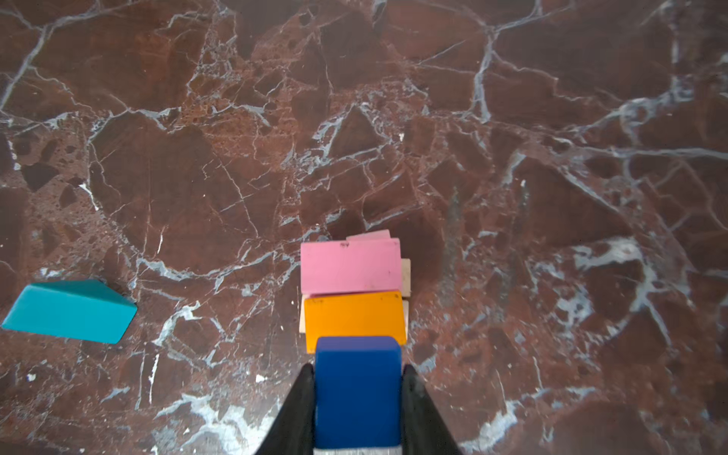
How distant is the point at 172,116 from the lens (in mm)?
219

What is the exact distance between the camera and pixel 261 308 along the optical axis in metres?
0.195

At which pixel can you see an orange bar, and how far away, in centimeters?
[355,319], 15.0 centimeters

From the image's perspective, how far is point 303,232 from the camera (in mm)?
203

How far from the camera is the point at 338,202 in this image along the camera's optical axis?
0.205m

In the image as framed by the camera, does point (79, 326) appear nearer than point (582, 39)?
Yes

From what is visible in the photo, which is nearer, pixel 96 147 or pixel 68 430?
pixel 68 430

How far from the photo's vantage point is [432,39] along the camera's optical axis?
0.224 metres

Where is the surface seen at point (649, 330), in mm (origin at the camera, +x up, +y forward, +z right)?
(-69, 188, 215)

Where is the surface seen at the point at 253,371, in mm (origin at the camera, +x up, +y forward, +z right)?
(-98, 189, -75)

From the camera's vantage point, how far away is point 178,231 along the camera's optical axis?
0.672 feet

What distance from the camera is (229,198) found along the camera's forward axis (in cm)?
20.8

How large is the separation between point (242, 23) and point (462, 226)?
0.253m

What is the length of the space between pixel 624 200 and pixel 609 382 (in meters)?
0.128

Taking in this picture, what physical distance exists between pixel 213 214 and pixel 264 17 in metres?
0.171

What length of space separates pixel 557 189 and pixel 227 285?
268 mm

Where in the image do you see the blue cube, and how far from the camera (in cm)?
(357, 389), 8.8 cm

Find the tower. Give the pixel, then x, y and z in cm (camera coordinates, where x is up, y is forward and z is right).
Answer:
[351, 267], at (-2.2, 15.3, -0.2)

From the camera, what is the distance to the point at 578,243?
0.197 metres

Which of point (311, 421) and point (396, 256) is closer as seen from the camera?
point (311, 421)
